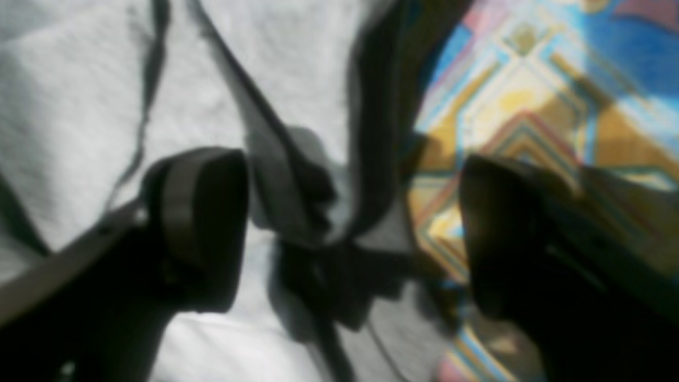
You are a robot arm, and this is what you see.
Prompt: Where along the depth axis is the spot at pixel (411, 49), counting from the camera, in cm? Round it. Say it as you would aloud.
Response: eleven centimetres

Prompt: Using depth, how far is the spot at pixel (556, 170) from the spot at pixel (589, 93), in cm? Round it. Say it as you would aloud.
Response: two centimetres

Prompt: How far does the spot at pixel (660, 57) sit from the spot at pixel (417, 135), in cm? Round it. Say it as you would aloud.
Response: six centimetres

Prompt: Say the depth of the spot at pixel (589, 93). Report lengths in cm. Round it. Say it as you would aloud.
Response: nine centimetres

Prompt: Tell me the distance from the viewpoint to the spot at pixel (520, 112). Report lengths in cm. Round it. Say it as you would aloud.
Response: ten centimetres

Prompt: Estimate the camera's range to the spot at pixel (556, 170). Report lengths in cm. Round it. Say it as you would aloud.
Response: ten centimetres

